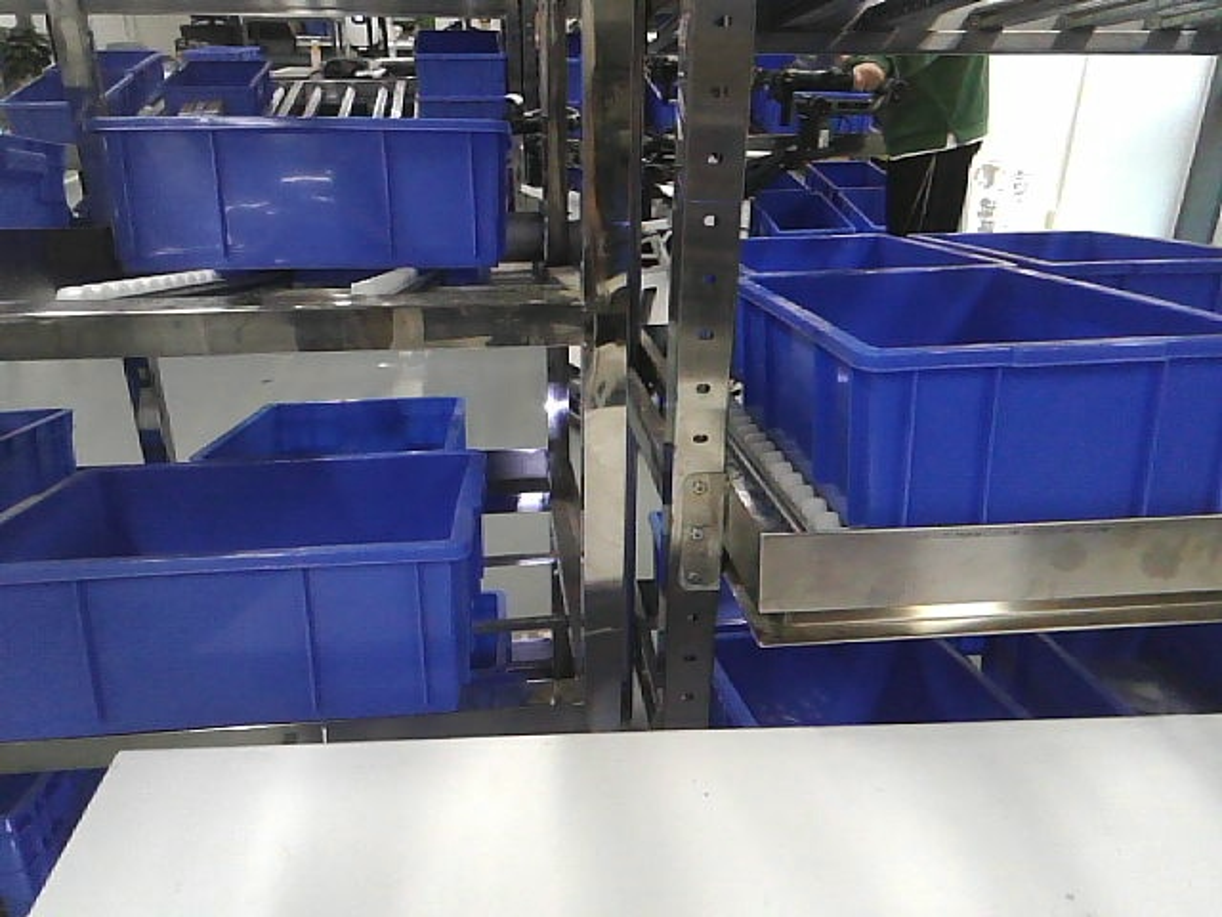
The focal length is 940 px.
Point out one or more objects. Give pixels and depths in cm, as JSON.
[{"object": "blue bin upper left shelf", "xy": [260, 195], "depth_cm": 111.1}, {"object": "blue bin", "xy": [340, 426], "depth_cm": 156.7}, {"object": "blue bin bottom right shelf", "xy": [1062, 673], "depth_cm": 129.0}, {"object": "blue bin", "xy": [168, 595], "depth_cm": 84.1}, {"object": "large blue bin right shelf", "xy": [951, 390], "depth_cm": 74.8}, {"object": "blue bin far left edge", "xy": [37, 442], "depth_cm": 139.1}]
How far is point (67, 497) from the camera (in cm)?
102.7
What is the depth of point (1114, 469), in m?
0.775
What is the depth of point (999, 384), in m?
0.748
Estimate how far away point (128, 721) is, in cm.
86.5
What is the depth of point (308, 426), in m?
1.557
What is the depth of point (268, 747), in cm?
77.5
